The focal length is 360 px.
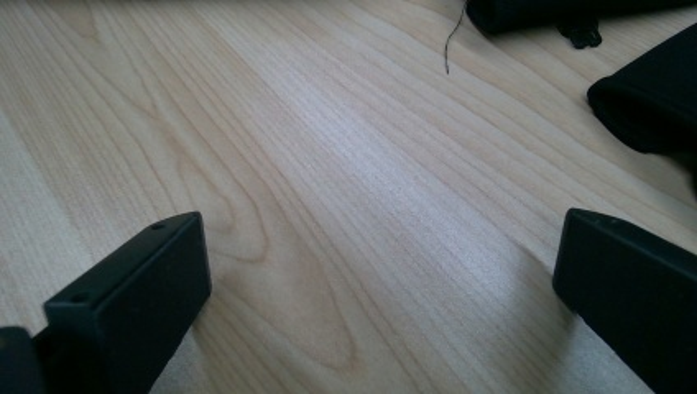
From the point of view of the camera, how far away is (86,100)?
0.413ft

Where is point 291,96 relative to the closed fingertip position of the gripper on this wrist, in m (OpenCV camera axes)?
(-0.029, -0.042, 0.014)

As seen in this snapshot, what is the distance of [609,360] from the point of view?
0.283ft

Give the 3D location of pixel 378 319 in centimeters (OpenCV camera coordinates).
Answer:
(0.8, 3.1, 9.1)

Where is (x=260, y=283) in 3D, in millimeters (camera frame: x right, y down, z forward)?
(-23, 23, 96)

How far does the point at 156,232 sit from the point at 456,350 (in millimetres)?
74

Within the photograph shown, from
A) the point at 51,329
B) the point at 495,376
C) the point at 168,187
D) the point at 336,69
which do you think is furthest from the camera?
the point at 336,69

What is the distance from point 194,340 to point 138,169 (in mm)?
58

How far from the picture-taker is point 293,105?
12.4 centimetres

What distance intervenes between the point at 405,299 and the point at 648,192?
0.271ft

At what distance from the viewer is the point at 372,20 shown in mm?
145

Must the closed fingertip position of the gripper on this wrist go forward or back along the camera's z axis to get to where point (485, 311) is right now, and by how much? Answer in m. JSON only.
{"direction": "back", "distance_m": 0.020}

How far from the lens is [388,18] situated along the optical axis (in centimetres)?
14.5

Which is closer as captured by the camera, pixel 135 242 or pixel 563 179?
pixel 135 242

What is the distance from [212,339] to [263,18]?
12.3 cm

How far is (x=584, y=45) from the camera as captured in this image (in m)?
0.137

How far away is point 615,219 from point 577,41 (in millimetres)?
98

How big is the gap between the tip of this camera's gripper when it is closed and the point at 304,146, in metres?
0.032

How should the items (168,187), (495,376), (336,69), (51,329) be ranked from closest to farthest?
1. (51,329)
2. (495,376)
3. (168,187)
4. (336,69)

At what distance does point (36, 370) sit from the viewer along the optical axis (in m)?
0.044

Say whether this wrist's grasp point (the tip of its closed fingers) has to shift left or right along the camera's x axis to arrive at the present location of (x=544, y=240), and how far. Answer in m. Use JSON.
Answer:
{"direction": "right", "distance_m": 0.047}

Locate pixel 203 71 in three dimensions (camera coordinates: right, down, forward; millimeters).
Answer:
(-54, -47, 132)

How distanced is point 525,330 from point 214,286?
0.081 m

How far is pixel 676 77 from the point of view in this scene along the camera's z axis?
0.359ft

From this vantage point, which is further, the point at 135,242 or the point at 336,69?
the point at 336,69

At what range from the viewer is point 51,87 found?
129 millimetres
